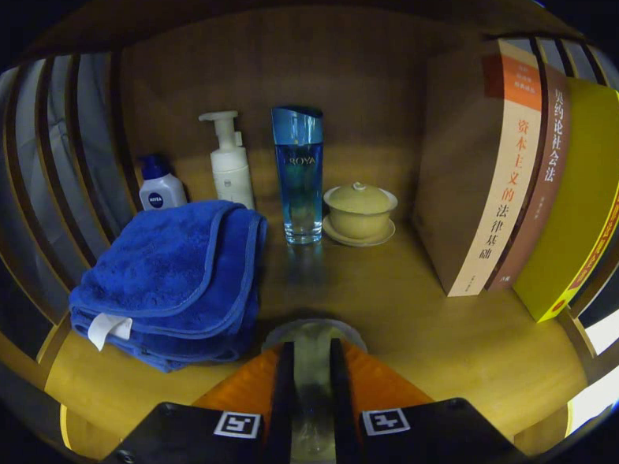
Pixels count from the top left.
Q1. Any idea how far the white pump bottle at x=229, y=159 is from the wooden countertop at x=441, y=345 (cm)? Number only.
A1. 32.9

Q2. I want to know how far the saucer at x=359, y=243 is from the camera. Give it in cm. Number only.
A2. 31.5

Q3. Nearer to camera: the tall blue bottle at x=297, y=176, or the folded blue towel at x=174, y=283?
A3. folded blue towel

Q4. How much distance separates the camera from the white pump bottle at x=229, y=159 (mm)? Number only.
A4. 295

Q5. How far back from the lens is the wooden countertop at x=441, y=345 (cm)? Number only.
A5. 19.2

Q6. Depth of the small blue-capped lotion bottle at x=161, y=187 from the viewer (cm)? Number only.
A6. 30.8

